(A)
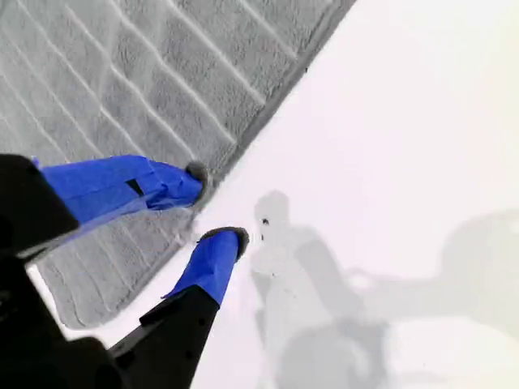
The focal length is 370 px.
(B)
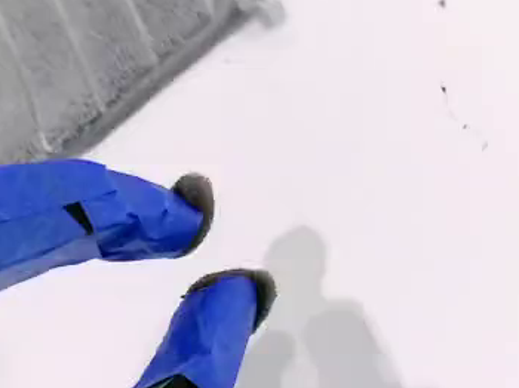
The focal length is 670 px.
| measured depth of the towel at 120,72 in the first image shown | 222 mm. |
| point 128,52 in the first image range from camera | 217 mm. |
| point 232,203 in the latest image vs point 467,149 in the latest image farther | Point 232,203 in the latest image. |
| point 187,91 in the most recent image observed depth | 197 mm. |
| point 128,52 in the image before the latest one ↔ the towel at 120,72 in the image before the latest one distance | 13 mm. |
